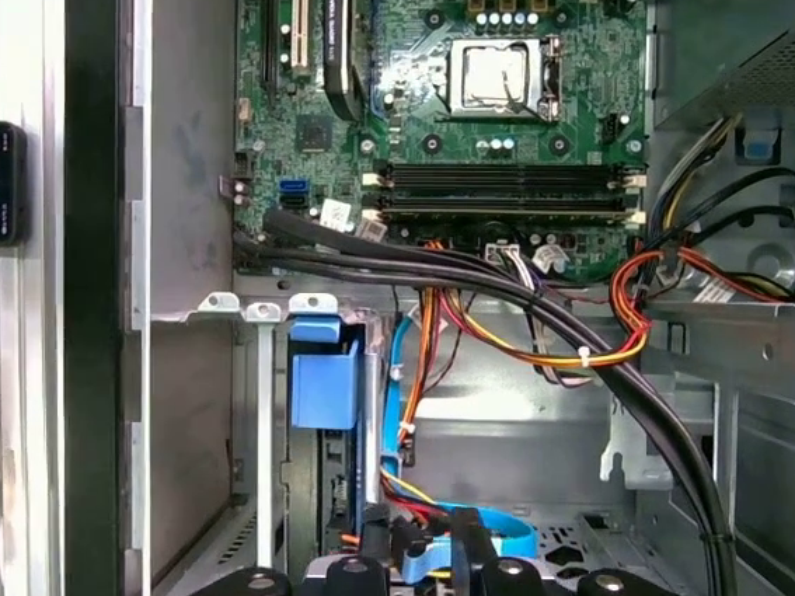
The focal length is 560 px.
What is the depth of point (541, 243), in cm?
31.9
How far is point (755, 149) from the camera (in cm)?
32.9
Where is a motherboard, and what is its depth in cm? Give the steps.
Pixel: (454, 107)
Edge pixels: (237, 118), (643, 125)
Size in pixels = sqrt((643 - 237)^2 + (125 - 118)^2) = 406 px
True size ≈ 24.1 cm
Depth = focal length * true size / size in pixels = 560 * 24.1 / 406 = 33.2 cm
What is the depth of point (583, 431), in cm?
34.6
